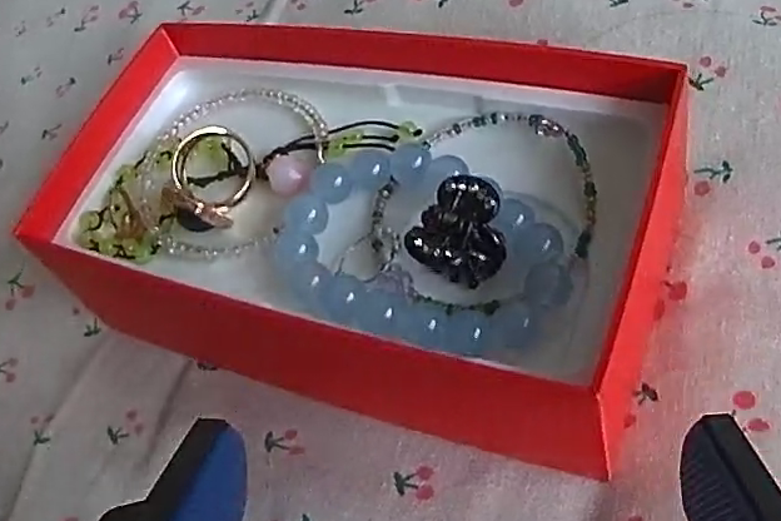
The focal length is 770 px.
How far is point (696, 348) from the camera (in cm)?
19.6
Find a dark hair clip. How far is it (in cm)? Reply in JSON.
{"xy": [459, 229], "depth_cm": 17.8}
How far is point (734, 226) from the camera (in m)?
0.216
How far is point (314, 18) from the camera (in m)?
0.298
